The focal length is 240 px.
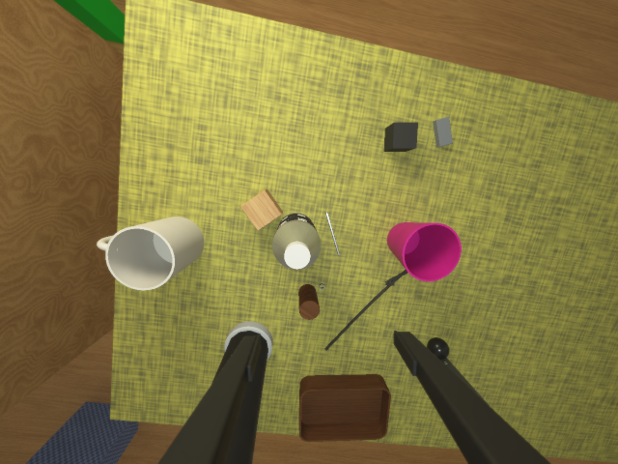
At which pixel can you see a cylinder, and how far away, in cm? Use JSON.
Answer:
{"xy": [308, 302], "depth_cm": 39.2}

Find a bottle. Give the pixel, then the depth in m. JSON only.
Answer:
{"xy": [296, 234], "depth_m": 0.302}

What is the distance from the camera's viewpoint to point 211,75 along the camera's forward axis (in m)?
0.387

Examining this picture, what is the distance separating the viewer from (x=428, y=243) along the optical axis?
0.430m

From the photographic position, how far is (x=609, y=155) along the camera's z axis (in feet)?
1.474

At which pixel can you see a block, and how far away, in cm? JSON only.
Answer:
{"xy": [401, 136], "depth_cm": 38.4}

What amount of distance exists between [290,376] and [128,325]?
0.327 m

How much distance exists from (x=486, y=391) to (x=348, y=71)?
0.710 metres

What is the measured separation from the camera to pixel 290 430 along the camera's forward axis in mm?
520

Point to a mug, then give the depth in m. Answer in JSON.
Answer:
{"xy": [150, 253], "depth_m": 0.410}

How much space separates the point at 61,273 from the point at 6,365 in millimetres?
187

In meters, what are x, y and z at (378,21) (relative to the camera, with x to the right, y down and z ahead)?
(0.333, -1.012, 1.162)

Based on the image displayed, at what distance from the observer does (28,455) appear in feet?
4.866

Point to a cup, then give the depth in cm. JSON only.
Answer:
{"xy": [425, 248], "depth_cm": 43.4}

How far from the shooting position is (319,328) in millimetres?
479

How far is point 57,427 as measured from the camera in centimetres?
146.0

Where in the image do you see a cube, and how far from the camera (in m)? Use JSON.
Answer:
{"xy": [262, 210], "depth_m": 0.384}

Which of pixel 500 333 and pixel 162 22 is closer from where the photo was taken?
pixel 162 22

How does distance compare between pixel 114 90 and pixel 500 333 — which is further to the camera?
pixel 114 90

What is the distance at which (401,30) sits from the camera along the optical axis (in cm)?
117.5

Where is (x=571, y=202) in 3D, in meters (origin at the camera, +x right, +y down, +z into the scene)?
(0.502, -0.056, 0.462)

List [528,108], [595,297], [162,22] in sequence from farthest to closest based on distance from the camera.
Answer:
[595,297] → [528,108] → [162,22]

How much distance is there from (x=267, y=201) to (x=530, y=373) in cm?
67.3
